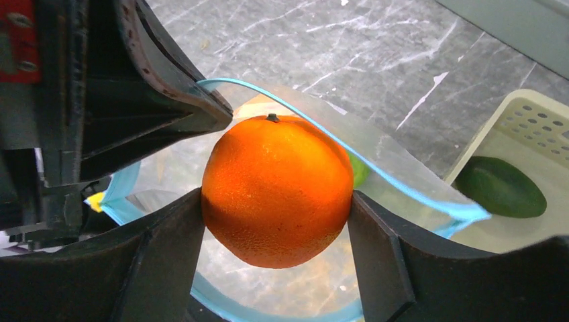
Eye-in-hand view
As far as I can tell, the spot at pixel (375, 297) is 10 cm from the camera.
The spot at pixel (33, 110) is at a depth of 6 cm.
Measured point to point, the spot at pixel (162, 162) and the spot at pixel (33, 243) are 18 cm apart.
The estimated depth of the spot at pixel (283, 194) from the camera is 12 cm.
From the viewpoint of this photo, the spot at pixel (162, 162) is 45 cm away.
From where the picture was taken, the spot at pixel (33, 243) is about 32 cm away.
From the lens, the spot at pixel (165, 192) is about 44 cm away.
